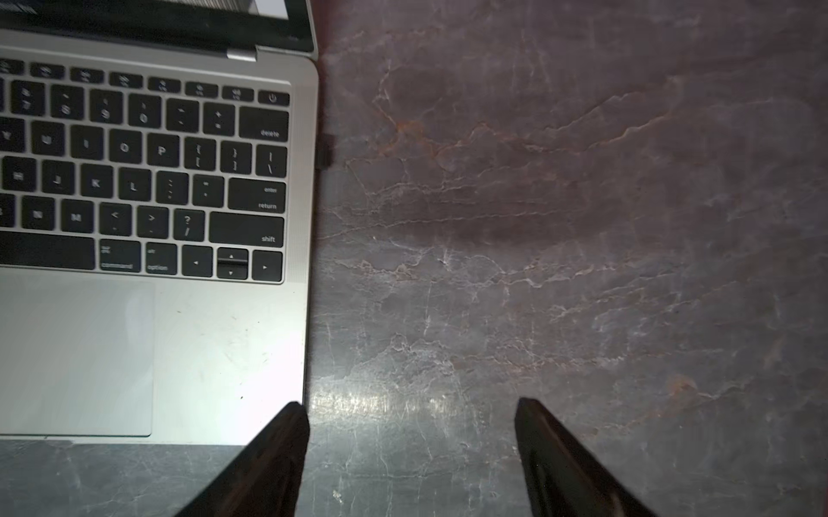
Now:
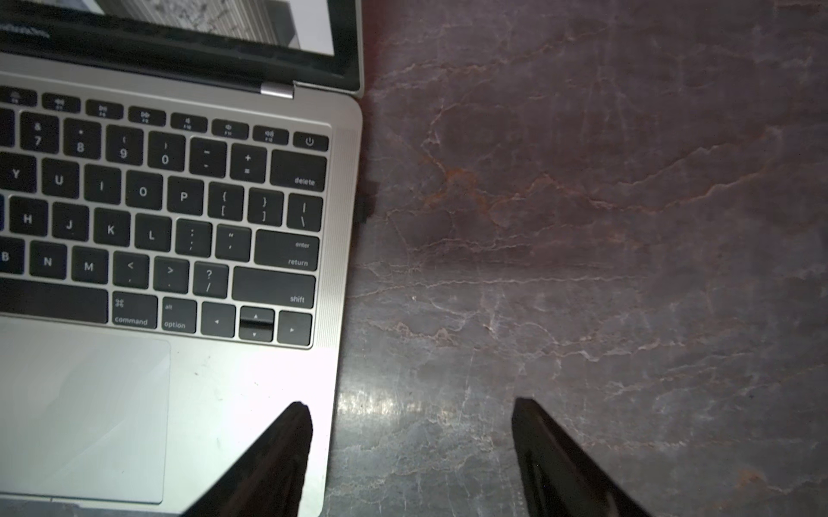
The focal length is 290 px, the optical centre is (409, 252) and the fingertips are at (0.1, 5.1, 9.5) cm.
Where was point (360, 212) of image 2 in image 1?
[321, 161]
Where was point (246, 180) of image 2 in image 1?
[217, 134]
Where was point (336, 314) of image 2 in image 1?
[304, 252]
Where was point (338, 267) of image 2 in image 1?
[304, 208]
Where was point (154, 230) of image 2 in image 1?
[136, 182]
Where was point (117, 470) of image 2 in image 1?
[108, 407]
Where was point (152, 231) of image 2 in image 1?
[134, 183]
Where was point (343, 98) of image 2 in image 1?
[300, 60]
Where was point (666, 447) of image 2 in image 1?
[607, 363]
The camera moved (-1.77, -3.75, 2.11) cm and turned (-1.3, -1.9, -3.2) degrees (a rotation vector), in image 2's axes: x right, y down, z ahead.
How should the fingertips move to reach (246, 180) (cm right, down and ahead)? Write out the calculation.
Same point in image 1: (217, 134)
Lens distortion: small
Corrected for the turn = (217, 134) rotated by (1.3, 1.9, 3.2) degrees = (236, 119)
Disparity in y = 119 - 180 = -61 px
Pixels from centre = 119 - 252 = -133 px
Depth = (focal length * move down - pixels from centre * move ahead) / disparity = (290 * (-3.75) - (-133) * 2.11) / (-61) = (-1087.5 - (-280.63)) / (-61) = -806.87 / (-61) = 13.2 cm
Right of the camera ~ -7.4 cm
Down from the camera ~ -3.1 cm
From the fingertips = (right, down, depth) - fingertips = (-7.4, -3.1, 13.2) - (0.1, 5.1, 9.5) = (-7.5, -8.2, 3.7) cm
Between the fingers? no
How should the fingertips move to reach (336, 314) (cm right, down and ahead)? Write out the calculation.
Same point in image 1: (304, 252)
Lens distortion: small
Corrected for the turn = (304, 252) rotated by (1.3, 1.9, 3.2) degrees = (315, 240)
Disparity in y = 240 - 314 = -74 px
Pixels from centre = 240 - 252 = -12 px
Depth = (focal length * move down - pixels from centre * move ahead) / disparity = (290 * (-3.75) - (-12) * 2.11) / (-74) = (-1087.5 - (-25.32)) / (-74) = -1062.18 / (-74) = 14.4 cm
Right of the camera ~ -3.6 cm
Down from the camera ~ 2.9 cm
From the fingertips = (right, down, depth) - fingertips = (-3.6, 2.9, 14.4) - (0.1, 5.1, 9.5) = (-3.7, -2.2, 4.9) cm
Between the fingers? no
